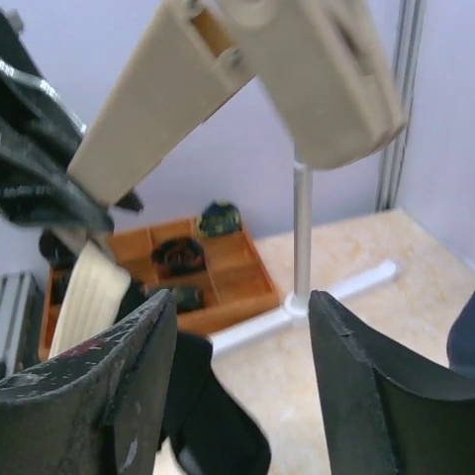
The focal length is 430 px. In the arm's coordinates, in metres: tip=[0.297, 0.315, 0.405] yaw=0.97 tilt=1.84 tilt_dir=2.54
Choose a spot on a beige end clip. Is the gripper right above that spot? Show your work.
Beige end clip: at (307, 40)
Spot straight below the gripper: (245, 299)
Error right in the image ≈ 0.014 m
Error up in the image ≈ -0.023 m, ignoring height (the point only appears above the landing spot because of the viewpoint)
Image right, in the arm's axes = (cos(yaw), sin(yaw)) = (cos(0.97), sin(0.97)) = (0.565, 0.825)
Image up, in the arm's axes = (-sin(yaw), cos(yaw)) = (-0.825, 0.565)
Move = error right · image right + error up · image up = 0.014 · (0.565, 0.825) + (-0.023) · (-0.825, 0.565) = (0.027, -0.001) m
Target = tip + move = (0.297, 0.315) + (0.027, -0.001) = (0.324, 0.314) m
Length of the move = √(0.027² + (-0.001)²) = 0.027 m
Lined up (within 0.02 m)? 0.027 ≥ 0.02, so no
